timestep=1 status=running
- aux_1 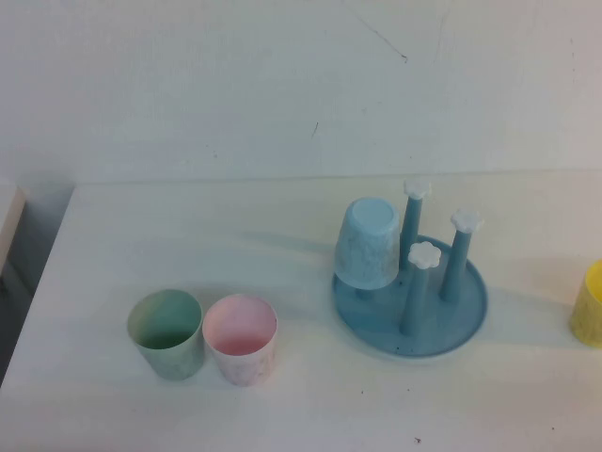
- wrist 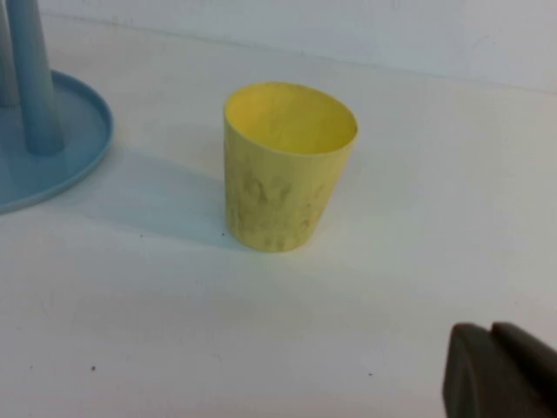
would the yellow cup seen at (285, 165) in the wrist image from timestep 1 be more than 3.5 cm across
Yes.
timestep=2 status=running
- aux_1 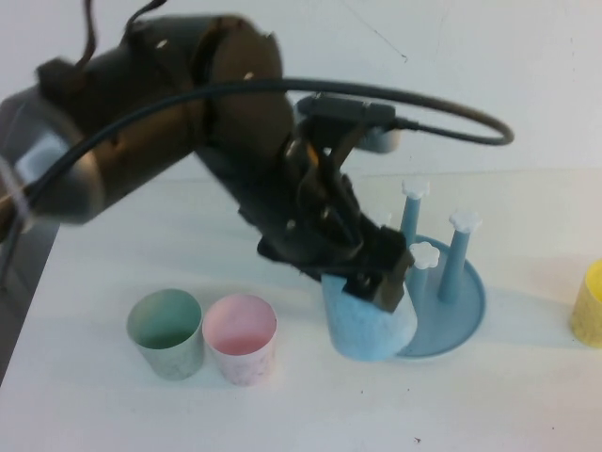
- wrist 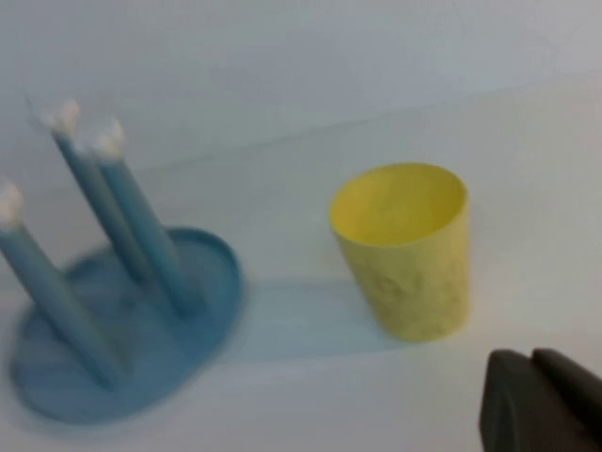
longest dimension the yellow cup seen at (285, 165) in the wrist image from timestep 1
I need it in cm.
Approx. 10.4 cm.
